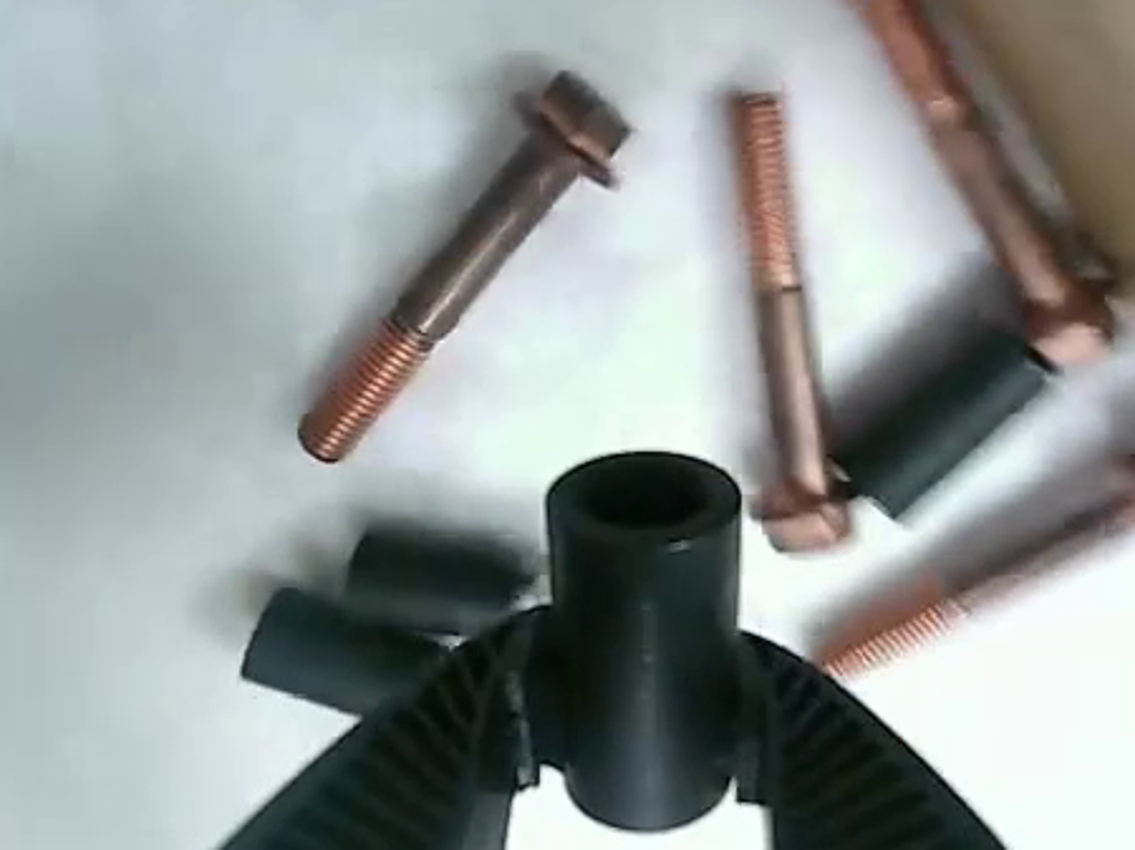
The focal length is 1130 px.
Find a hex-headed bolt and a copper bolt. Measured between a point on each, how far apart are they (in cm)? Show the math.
Hex-headed bolt: pixel (803, 513), depth ≈ 18.7 cm
Copper bolt: pixel (573, 129), depth ≈ 16.7 cm
Difference in the image plane ≈ 6.7 cm
Depth difference = 18.7 − 16.7 = 2.0 cm
Straight-line distance = √(difference in the image plane² + depth difference²) = √(6.7² + 2.0²) = 7.0 cm
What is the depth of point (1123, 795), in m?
0.23
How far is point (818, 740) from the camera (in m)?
0.11
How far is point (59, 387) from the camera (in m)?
0.19
